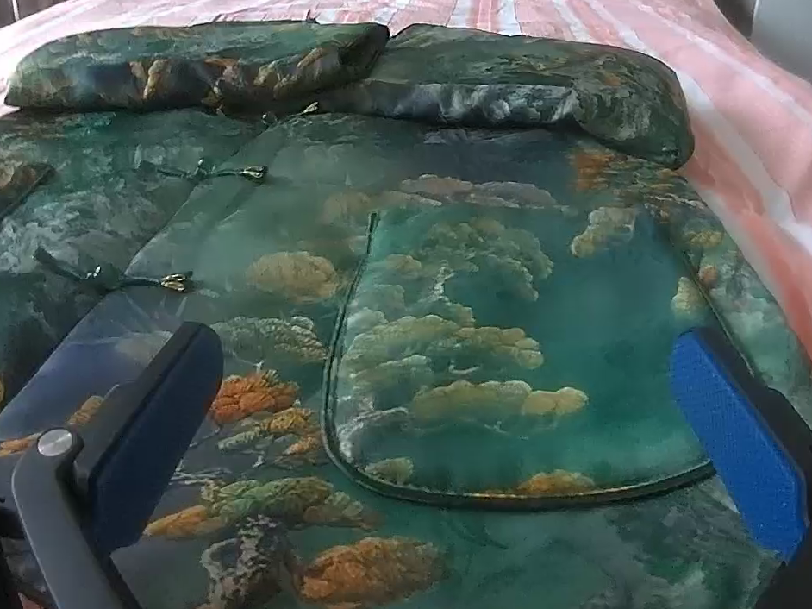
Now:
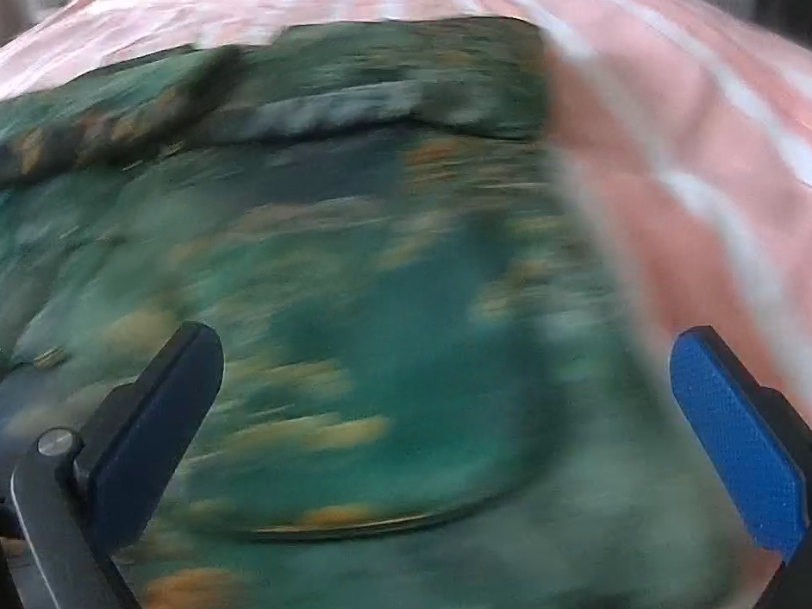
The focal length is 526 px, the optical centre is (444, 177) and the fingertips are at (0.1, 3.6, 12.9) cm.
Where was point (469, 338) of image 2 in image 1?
[669, 324]
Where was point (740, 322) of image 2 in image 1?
out of view
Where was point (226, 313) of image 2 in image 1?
[400, 269]
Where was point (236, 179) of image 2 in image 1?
[390, 148]
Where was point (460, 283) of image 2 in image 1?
[654, 274]
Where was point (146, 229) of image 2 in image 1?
[292, 176]
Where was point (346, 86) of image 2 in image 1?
[500, 83]
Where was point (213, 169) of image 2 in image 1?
[361, 134]
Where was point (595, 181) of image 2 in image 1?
[733, 214]
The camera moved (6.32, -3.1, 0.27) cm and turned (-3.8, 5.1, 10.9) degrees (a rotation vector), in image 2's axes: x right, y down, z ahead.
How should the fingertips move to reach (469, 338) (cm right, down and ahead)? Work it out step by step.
Same point in image 1: (669, 324)
Lens distortion: too large to triangulate
Depth by eye ≈ 18.6 cm
Right of the camera ≈ 0.9 cm
Down from the camera ≈ 5.9 cm
From the fingertips = (right, down, depth) - fingertips = (0.9, 5.9, 18.6) - (0.1, 3.6, 12.9) = (0.8, 2.3, 5.7) cm
Would closing now pinch that exact spot? no
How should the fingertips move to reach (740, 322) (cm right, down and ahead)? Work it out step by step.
Same point in image 1: out of view, so can't triangulate
Depth by eye ≈ 21.4 cm
Right of the camera ≈ 14.0 cm
Down from the camera ≈ 6.9 cm
From the fingertips = (right, down, depth) - fingertips = (14.0, 6.9, 21.4) - (0.1, 3.6, 12.9) = (13.9, 3.3, 8.5) cm
Would closing now pinch that exact spot? no
